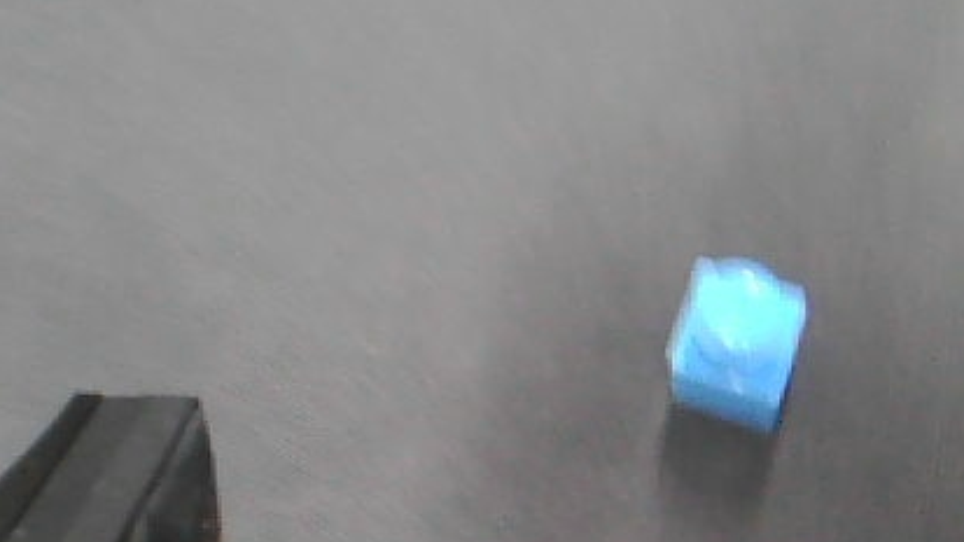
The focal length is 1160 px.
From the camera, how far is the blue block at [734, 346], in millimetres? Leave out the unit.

298

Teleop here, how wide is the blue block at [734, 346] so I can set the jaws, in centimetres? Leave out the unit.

3.1

